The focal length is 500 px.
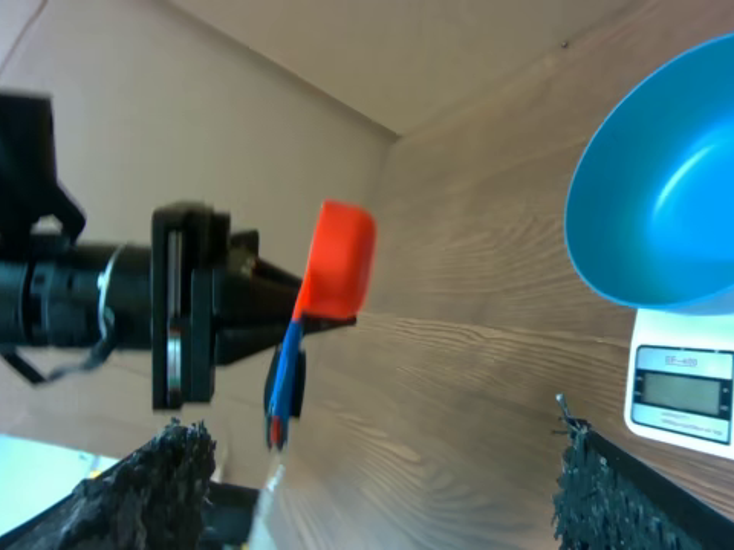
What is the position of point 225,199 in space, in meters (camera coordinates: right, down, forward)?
(-0.257, -0.138, 0.920)

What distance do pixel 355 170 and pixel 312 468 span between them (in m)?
0.567

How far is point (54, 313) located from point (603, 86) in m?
0.531

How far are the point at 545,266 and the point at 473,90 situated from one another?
38.6cm

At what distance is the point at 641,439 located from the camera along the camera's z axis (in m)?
0.342

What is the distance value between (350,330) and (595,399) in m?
0.549

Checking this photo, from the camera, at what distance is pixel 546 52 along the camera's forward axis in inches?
24.80

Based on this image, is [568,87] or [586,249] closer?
[586,249]

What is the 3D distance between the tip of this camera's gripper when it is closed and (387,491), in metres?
0.563

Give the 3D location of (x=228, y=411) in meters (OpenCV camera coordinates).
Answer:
(-0.257, 0.256, 0.942)

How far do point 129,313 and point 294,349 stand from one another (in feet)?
0.308

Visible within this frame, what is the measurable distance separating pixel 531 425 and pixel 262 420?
2.116 ft

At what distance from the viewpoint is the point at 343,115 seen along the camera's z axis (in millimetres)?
988

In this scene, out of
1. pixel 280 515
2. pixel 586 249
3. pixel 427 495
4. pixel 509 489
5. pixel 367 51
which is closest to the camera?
pixel 586 249

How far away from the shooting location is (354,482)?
0.689 metres

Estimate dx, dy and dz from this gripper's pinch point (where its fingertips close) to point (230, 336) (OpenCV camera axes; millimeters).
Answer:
(-70, -5, 147)

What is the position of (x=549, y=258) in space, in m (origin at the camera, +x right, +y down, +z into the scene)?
(0.186, -0.016, 0.495)

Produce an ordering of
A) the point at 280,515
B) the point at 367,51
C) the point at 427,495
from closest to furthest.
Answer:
the point at 427,495 → the point at 367,51 → the point at 280,515

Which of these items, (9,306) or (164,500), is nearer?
(164,500)

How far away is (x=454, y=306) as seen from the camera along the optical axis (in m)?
0.620

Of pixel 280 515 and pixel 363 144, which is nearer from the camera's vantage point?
pixel 280 515

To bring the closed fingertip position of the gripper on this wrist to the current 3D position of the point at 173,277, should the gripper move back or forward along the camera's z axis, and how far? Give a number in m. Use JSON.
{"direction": "forward", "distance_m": 0.140}

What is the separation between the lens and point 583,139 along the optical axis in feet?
1.677

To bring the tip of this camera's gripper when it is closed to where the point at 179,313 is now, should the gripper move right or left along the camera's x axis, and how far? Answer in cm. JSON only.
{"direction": "left", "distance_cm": 9.2}

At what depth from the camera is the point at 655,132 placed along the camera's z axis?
33.3cm

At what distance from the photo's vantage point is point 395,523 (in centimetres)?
57.2

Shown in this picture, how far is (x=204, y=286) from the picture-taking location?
23.4cm
